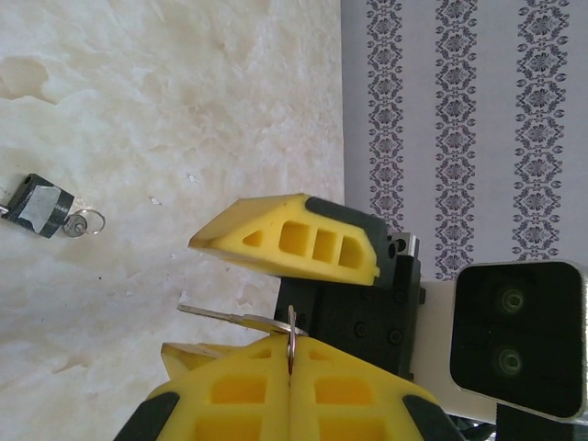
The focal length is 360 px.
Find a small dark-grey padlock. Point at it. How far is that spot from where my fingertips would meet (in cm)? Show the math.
Where the fingertips would meet: at (290, 355), depth ≈ 9.4 cm
Small dark-grey padlock: at (39, 206), depth ≈ 22.1 cm
Forward = object depth − fingertip depth = 22.1 − 9.4 = 12.7 cm
Right of the fingertips ≈ -15.4 cm
Down from the fingertips ≈ -4.5 cm
Straight-line distance = √(forward² + right² + down²) = √(12.7² + (-15.4)² + (-4.5)²) = 20.5 cm
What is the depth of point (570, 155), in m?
0.609
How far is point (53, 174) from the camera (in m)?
0.240
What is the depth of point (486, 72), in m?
0.652
